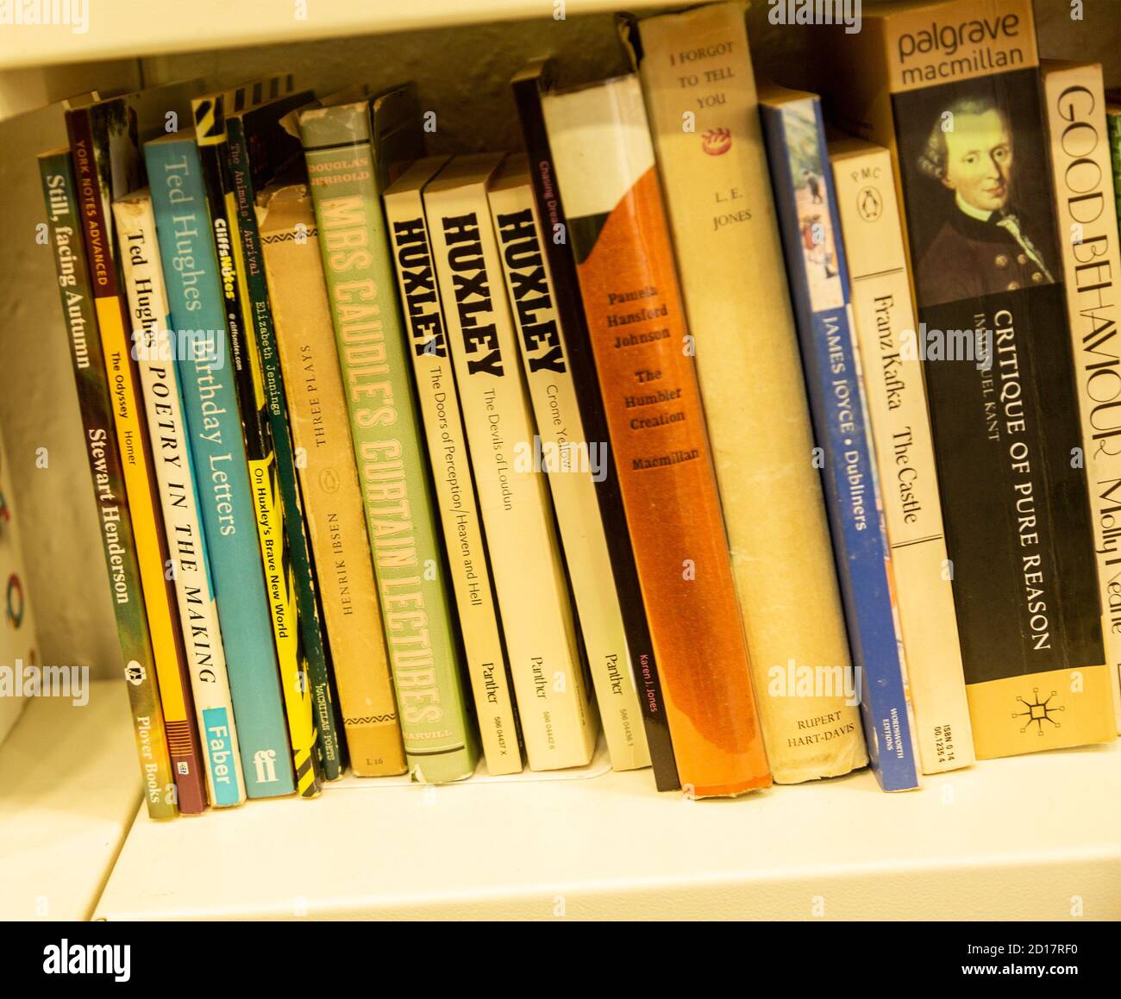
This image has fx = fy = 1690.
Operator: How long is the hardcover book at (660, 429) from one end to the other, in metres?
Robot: 0.201 m.
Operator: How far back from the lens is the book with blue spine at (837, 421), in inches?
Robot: 18.6 in.
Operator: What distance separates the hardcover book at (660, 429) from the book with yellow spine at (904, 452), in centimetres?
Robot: 7.1 cm.
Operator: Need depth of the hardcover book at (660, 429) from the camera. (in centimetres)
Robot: 47.2 cm.
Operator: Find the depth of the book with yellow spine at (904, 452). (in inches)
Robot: 18.9 in.
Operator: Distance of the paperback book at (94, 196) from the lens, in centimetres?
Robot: 48.0 cm.
